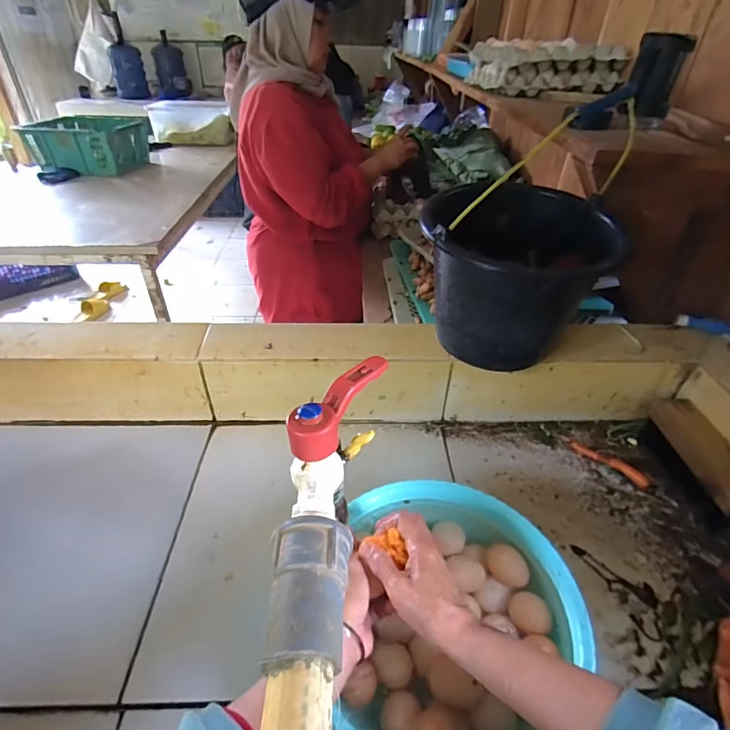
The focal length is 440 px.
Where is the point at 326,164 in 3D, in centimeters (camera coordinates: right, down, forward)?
(-9.2, -47.5, 103.4)

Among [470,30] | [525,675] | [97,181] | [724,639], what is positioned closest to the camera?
[525,675]

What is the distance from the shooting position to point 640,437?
0.731 m

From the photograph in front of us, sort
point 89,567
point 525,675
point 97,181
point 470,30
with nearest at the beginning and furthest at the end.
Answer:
point 525,675 < point 89,567 < point 470,30 < point 97,181

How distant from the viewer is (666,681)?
46.9 cm

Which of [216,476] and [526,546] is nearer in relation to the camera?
[526,546]

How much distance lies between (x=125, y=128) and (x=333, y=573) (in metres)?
2.449

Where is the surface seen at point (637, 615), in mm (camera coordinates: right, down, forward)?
(324, 299, 518)

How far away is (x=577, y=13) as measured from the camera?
117.2cm

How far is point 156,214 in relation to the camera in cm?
166.8

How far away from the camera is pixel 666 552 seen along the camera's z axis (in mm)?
580

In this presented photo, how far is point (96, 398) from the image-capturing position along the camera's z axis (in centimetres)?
71.7

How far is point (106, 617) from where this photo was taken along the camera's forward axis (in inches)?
24.19

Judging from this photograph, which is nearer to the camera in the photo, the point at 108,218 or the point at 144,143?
the point at 108,218

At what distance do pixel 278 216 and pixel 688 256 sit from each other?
0.900 metres

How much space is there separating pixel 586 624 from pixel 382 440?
37.5 centimetres

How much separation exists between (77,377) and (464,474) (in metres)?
0.621

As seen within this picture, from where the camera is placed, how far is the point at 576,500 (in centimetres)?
64.2

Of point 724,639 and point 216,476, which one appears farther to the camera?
point 216,476

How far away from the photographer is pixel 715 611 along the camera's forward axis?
1.699ft

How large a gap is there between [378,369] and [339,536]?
0.320 feet

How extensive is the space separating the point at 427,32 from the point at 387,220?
5.025ft

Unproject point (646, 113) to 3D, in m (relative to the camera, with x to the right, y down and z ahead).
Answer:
(0.461, -0.413, 0.714)
